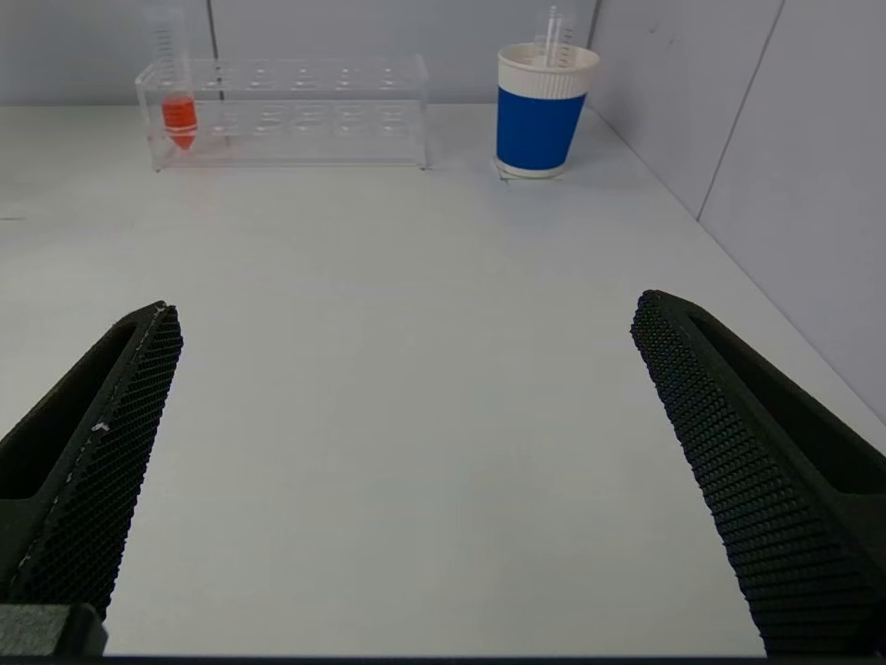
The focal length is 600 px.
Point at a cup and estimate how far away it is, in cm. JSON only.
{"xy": [543, 90], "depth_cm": 44.9}
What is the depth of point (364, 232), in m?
0.434
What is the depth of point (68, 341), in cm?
33.9
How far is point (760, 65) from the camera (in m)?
0.372
